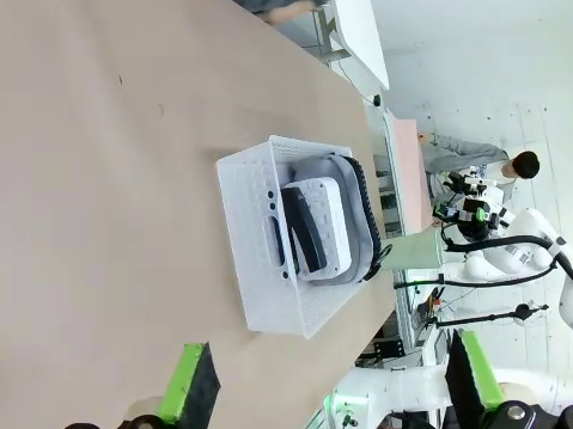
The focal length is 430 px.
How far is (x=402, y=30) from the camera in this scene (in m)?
3.34

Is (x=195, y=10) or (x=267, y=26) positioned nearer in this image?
(x=195, y=10)

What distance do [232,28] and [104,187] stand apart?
0.33 meters

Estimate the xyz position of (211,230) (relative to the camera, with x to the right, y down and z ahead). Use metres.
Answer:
(-0.079, 0.016, 0.448)

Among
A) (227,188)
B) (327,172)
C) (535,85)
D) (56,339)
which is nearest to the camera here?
(56,339)

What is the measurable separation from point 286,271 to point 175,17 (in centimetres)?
30.0

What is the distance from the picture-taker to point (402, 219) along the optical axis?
1.88m

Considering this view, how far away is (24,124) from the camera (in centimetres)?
25.7

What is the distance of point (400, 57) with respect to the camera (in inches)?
139.96

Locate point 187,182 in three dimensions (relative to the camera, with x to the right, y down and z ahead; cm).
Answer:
(-9.8, -3.2, 42.1)

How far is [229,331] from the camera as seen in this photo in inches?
17.63

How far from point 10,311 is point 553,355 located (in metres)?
3.93

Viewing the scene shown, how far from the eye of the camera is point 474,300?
128.21 inches

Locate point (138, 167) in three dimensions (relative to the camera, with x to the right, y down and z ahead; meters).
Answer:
(-0.129, -0.040, 0.361)

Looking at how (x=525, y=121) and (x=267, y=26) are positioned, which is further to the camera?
(x=525, y=121)

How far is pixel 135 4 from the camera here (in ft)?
1.23

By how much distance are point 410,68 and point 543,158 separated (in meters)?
1.37

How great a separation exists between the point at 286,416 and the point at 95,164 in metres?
0.40

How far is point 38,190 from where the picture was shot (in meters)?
0.27

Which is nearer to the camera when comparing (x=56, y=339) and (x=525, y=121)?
(x=56, y=339)

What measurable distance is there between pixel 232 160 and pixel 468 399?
0.38 m

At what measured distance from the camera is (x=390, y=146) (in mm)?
1891

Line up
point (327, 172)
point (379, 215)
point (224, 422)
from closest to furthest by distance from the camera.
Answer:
1. point (224, 422)
2. point (327, 172)
3. point (379, 215)
